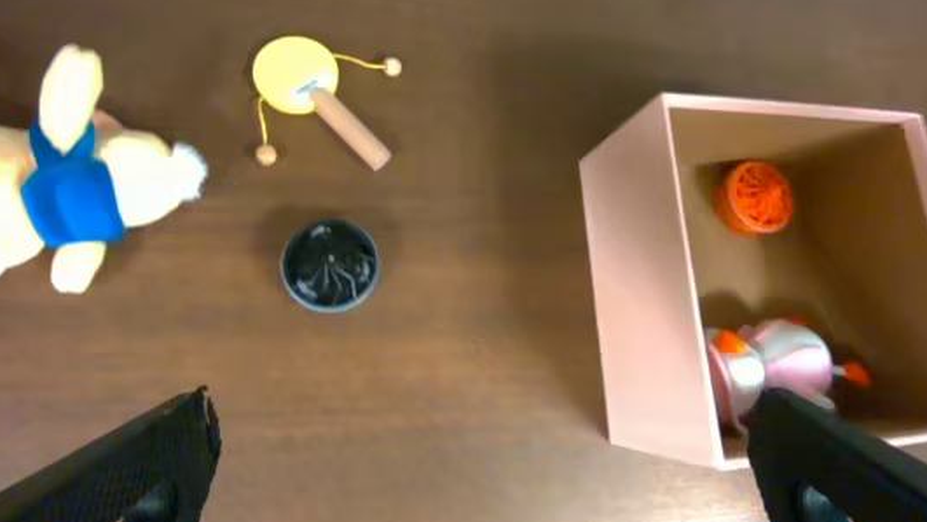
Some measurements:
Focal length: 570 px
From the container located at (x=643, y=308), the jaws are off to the left as seen in the photo.
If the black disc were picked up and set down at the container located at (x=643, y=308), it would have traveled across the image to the right.
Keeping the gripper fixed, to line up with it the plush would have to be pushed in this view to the right.
